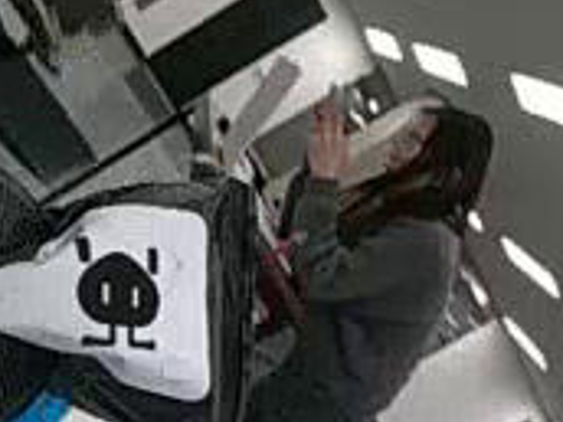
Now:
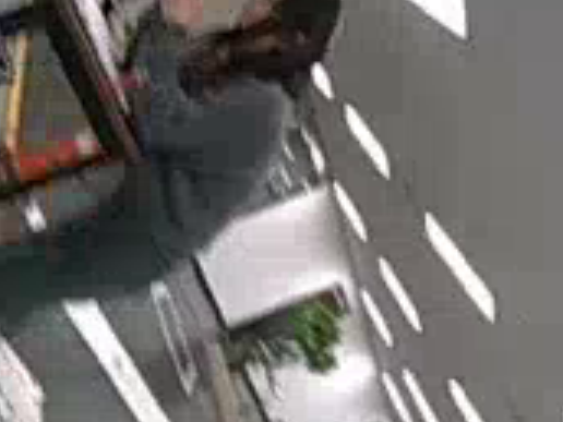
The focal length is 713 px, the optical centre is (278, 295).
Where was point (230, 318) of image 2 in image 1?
out of view
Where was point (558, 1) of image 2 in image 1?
out of view
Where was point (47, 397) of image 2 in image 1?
out of view
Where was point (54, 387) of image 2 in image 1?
out of view
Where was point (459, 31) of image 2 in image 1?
out of view
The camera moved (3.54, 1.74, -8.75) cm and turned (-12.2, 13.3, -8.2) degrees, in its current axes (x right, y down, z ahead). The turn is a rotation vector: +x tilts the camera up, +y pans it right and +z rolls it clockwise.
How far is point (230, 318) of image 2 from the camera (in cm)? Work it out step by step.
In image 1: out of view, so can't triangulate
Estimated depth ~ 841.0 cm
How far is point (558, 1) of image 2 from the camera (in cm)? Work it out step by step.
In image 1: out of view, so can't triangulate
Estimated depth ~ 305.0 cm
